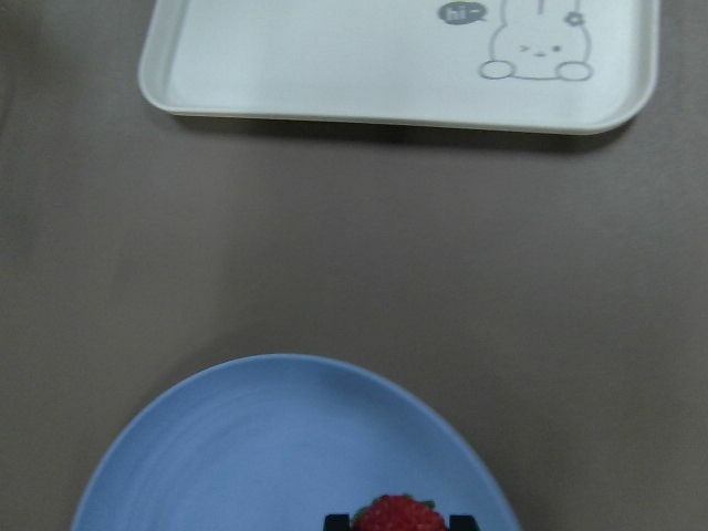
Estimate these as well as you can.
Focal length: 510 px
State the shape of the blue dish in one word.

round

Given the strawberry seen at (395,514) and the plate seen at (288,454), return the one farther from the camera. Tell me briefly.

The plate is further away.

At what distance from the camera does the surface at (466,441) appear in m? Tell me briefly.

0.250 metres.

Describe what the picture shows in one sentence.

A gripper is at a red strawberry over a blue plate, with a white bunny-decorated tray lying beyond it on a grayish-brown surface.

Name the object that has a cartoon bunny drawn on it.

a white tray

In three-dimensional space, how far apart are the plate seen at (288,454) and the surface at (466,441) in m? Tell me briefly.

My estimate is 0.091 metres.

